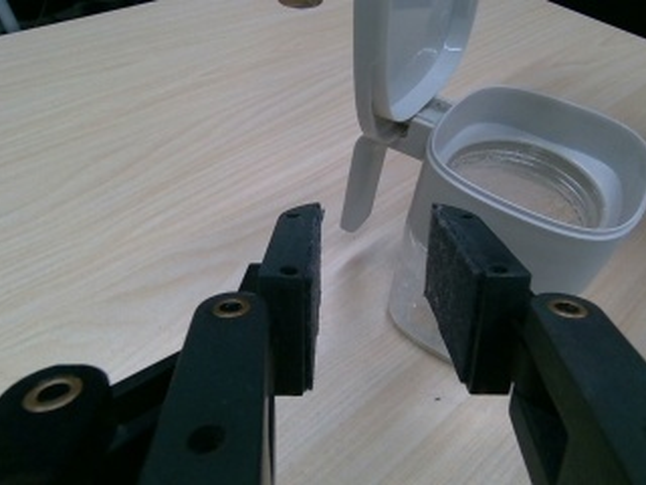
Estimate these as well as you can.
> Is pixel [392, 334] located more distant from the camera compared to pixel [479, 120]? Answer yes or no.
yes
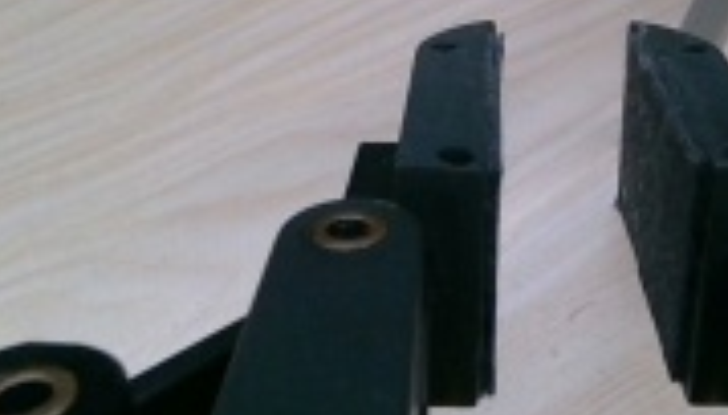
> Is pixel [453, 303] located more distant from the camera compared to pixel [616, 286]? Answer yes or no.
no
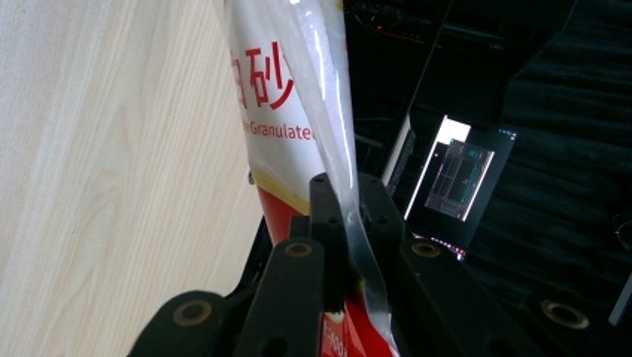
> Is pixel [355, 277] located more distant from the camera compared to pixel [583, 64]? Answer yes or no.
no
